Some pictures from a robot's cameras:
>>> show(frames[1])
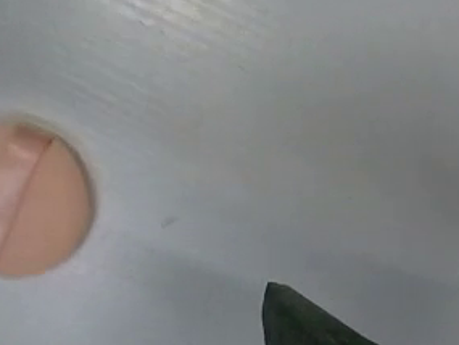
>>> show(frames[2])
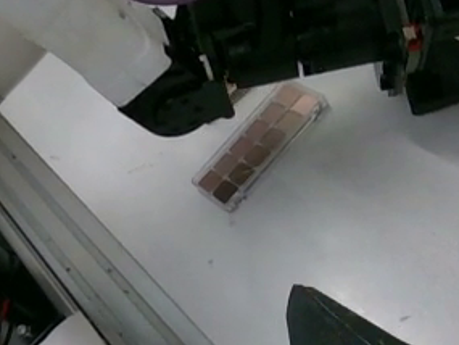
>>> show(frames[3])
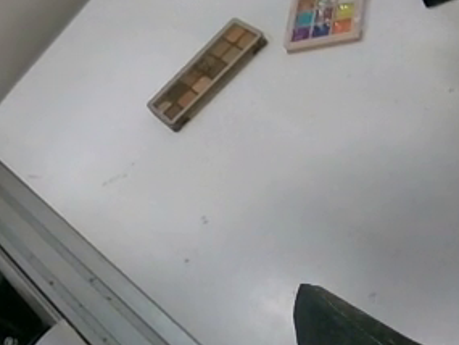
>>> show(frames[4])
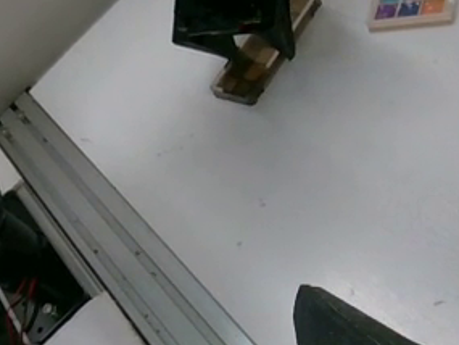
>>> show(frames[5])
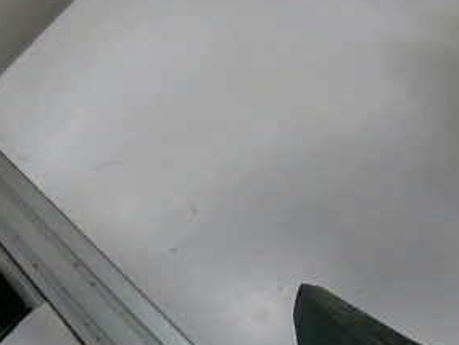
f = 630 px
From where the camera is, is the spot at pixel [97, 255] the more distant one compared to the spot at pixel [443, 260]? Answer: Yes
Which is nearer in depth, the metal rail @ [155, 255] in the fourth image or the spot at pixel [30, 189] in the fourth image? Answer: The metal rail @ [155, 255] in the fourth image
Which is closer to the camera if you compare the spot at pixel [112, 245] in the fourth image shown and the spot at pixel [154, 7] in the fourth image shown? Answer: The spot at pixel [112, 245] in the fourth image shown
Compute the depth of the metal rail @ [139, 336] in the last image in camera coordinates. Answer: 20.1 inches
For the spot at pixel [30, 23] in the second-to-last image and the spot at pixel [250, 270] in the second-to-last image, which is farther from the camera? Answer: The spot at pixel [30, 23] in the second-to-last image
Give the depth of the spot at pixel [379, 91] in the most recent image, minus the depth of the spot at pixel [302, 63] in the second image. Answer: 3.6 inches
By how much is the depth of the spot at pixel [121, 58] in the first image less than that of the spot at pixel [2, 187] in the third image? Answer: 19.5 inches
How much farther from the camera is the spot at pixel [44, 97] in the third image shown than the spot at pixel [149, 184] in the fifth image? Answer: 6.9 inches
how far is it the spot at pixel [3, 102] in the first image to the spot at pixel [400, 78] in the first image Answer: 5.4 inches
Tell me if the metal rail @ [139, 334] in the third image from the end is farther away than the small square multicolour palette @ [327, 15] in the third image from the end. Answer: No
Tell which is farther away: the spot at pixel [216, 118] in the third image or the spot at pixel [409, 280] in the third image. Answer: The spot at pixel [216, 118] in the third image
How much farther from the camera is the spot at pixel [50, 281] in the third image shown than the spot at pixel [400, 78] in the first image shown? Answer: 15.3 inches
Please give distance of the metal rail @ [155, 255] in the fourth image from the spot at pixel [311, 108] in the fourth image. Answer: 7.4 inches
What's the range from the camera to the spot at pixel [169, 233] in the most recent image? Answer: 21.9 inches
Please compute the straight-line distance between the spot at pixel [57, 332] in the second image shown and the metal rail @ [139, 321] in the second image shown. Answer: 3.1 inches
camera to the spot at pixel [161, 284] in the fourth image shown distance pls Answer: 21.3 inches
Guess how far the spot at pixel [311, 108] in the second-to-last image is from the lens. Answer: 22.5 inches
